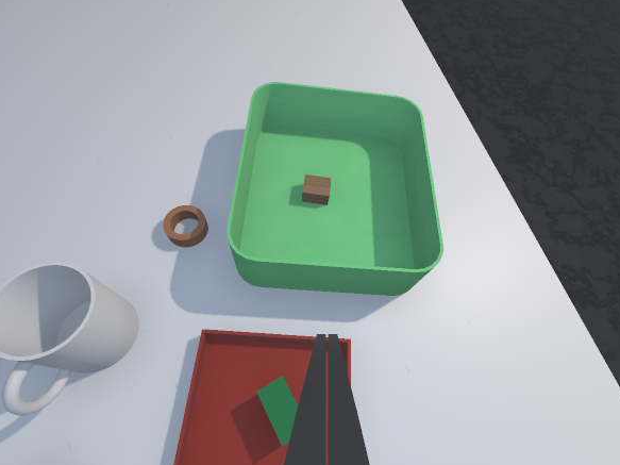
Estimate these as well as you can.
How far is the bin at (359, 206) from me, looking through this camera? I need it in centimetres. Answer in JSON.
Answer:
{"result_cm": 44.8}
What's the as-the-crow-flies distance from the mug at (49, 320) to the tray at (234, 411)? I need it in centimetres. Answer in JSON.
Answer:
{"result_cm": 20.1}
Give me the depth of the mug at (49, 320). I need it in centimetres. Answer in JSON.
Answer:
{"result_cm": 33.1}
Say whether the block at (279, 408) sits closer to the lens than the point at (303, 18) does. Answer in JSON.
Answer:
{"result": true}
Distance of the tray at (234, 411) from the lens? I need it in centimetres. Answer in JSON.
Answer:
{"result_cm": 32.5}
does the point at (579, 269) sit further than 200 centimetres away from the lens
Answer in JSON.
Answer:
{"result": false}
